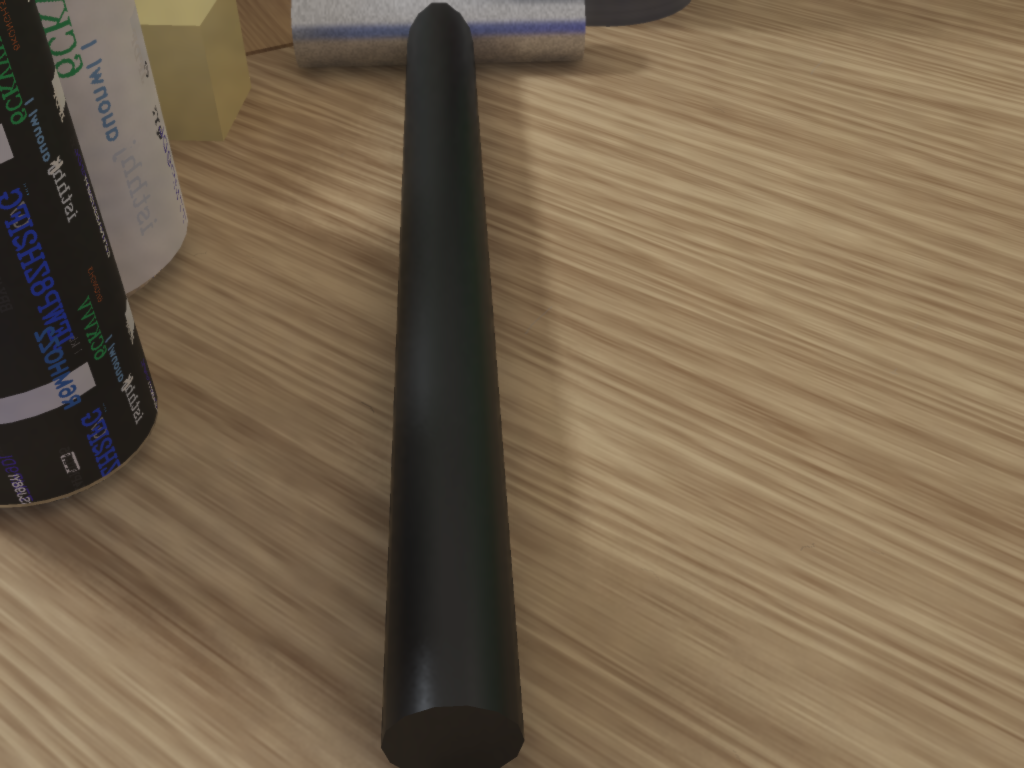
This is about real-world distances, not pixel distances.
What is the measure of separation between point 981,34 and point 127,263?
13.86 inches

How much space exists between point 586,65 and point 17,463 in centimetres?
27.0

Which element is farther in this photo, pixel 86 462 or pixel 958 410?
pixel 958 410

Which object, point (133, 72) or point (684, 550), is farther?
point (133, 72)

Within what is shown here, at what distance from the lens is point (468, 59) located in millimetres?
367

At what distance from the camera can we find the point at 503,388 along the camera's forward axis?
10.58 inches

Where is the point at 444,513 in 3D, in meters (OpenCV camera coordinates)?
(-0.013, 0.025, 0.204)

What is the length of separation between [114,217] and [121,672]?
4.93 inches

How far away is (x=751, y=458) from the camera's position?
250 mm

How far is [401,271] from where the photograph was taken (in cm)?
27.5

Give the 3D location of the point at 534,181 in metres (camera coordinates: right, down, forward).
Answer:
(0.007, -0.067, 0.344)

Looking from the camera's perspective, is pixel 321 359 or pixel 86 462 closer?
pixel 86 462

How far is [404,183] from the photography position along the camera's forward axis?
0.308m

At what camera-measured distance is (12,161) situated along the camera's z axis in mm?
189

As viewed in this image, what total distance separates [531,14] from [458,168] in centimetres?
11.9

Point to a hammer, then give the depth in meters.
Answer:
[445, 372], 0.235 meters

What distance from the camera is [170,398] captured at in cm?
26.6

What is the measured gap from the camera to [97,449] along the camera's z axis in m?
0.234
